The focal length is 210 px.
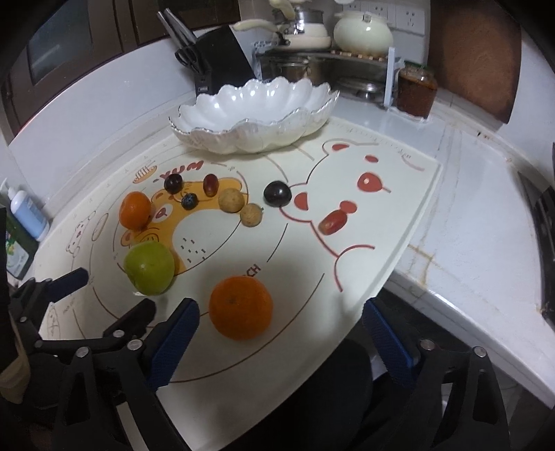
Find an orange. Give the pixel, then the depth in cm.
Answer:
(240, 307), 13.0 cm

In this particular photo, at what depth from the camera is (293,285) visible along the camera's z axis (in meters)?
0.17

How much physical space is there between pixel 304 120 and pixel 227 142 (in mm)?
100

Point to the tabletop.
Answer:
(468,226)

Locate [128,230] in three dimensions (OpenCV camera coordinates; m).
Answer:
(-0.202, -0.011, 0.233)

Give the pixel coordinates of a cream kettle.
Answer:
(363, 33)

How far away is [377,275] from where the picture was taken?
0.17 metres

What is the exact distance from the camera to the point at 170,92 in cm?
41.7

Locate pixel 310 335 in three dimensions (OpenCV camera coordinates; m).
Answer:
(0.023, 0.072, 0.147)

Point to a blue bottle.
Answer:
[29, 215]

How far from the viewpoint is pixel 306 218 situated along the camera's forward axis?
21.5cm

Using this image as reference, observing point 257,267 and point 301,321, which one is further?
point 257,267

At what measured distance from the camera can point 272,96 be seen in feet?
1.27

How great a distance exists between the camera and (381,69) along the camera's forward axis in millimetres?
447

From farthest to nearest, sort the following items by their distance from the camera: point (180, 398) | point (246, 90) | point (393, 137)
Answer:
point (246, 90), point (393, 137), point (180, 398)

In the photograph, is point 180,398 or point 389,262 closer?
point 180,398

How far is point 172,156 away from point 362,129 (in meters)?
0.35

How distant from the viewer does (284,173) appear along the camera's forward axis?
26.4cm

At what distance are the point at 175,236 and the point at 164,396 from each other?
0.540 ft

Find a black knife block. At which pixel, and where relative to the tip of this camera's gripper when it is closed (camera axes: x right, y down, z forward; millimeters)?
(222, 58), offset (-139, -460, 228)

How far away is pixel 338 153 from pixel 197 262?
0.777 ft

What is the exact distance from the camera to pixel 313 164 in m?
0.27
